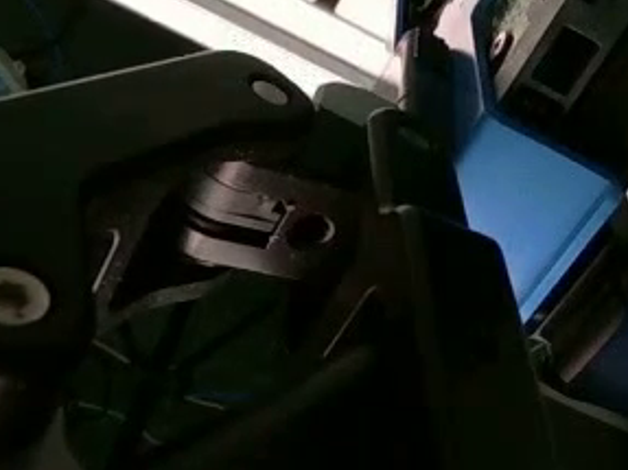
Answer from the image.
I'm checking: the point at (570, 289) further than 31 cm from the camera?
no
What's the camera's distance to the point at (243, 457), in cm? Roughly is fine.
7 cm from the camera.
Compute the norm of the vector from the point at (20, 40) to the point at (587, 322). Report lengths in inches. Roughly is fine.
Just about 50 in.
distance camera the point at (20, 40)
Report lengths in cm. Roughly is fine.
It's about 127 cm away.
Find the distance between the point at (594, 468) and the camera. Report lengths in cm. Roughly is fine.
It's about 8 cm away.
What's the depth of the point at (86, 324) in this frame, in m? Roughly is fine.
Approximately 0.07 m.
